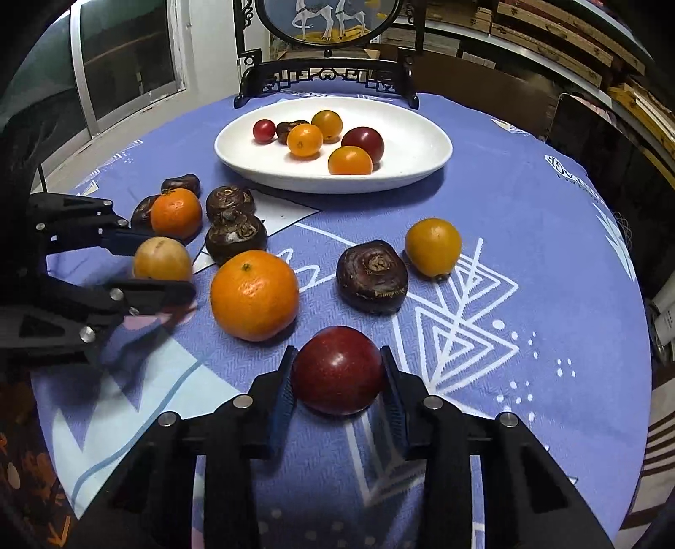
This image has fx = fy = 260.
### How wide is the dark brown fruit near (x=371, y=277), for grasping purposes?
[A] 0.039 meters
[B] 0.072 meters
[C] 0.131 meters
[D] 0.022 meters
[A]

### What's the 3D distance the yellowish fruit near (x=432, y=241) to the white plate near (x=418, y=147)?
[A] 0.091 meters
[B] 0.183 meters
[B]

